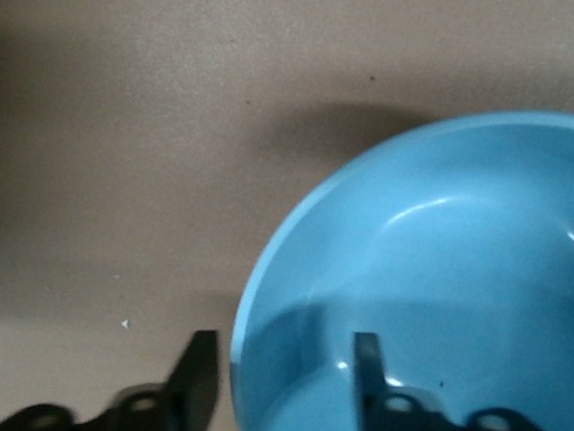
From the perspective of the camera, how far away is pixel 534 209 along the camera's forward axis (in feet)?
0.501

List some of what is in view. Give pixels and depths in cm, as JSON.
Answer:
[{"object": "blue bowl", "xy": [492, 271], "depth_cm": 16.3}]

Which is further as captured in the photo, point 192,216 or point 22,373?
point 22,373

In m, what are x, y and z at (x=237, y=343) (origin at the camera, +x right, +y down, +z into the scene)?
(-0.012, 0.031, 0.135)

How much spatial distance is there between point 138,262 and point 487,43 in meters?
0.133

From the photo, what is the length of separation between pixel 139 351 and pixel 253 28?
0.383ft

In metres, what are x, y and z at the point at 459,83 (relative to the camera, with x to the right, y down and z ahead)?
(0.053, -0.040, 0.158)

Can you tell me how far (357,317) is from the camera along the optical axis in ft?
0.555

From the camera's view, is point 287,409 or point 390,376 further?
point 390,376

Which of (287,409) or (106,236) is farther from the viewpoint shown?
(106,236)

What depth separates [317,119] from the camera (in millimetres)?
166

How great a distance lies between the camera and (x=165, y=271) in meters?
0.184

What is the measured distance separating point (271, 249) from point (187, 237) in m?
0.053

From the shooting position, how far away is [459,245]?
0.161 metres

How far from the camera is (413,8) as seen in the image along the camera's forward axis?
15.4 cm

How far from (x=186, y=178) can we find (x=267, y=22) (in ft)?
0.183

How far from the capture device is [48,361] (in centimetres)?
19.7

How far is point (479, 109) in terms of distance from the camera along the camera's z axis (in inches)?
6.27
